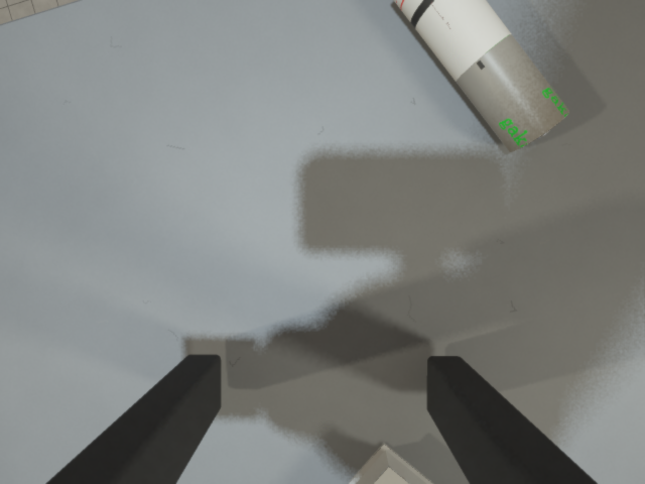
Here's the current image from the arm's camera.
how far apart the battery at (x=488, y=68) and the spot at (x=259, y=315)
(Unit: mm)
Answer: Around 119 millimetres, point to point.
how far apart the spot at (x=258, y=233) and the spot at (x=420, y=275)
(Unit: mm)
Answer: Around 65 millimetres, point to point.
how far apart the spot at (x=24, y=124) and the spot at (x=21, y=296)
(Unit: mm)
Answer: Around 69 millimetres, point to point.
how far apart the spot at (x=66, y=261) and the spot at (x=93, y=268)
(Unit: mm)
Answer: Around 11 millimetres, point to point.
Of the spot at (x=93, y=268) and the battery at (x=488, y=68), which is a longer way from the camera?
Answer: I'd go with the spot at (x=93, y=268).
